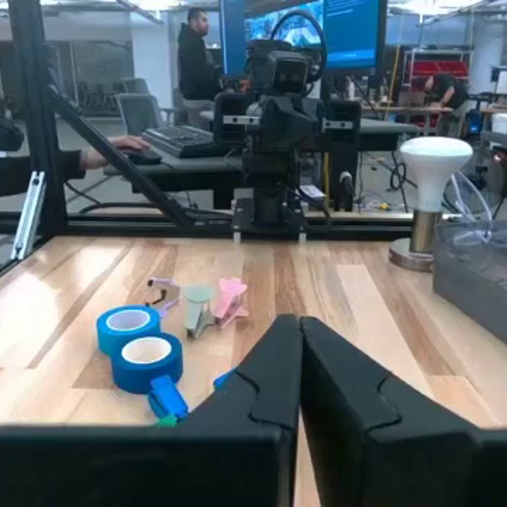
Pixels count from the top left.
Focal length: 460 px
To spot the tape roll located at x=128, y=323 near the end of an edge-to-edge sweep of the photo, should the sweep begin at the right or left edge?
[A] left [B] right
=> B
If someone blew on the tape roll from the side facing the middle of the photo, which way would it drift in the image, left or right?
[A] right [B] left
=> B
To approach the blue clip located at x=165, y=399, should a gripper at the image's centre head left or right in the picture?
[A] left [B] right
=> A
